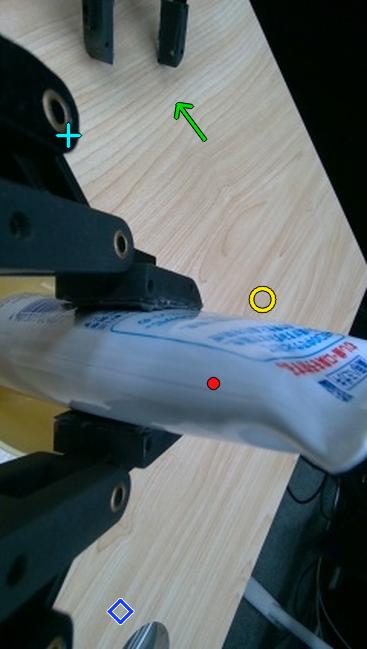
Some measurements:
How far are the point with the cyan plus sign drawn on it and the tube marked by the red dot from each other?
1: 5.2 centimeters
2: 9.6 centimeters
1: 5.2 centimeters
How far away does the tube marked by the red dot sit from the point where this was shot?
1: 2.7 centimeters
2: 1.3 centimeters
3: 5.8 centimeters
3: 5.8 centimeters
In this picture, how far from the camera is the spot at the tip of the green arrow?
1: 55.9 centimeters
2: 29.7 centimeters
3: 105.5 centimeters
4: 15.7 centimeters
2: 29.7 centimeters
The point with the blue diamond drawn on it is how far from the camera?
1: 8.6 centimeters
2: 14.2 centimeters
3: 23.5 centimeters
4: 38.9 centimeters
3: 23.5 centimeters
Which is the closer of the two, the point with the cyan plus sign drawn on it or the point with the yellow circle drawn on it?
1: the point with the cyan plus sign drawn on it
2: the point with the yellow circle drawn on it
1: the point with the cyan plus sign drawn on it
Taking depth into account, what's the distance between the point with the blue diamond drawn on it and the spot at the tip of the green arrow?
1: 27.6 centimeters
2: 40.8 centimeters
2: 40.8 centimeters
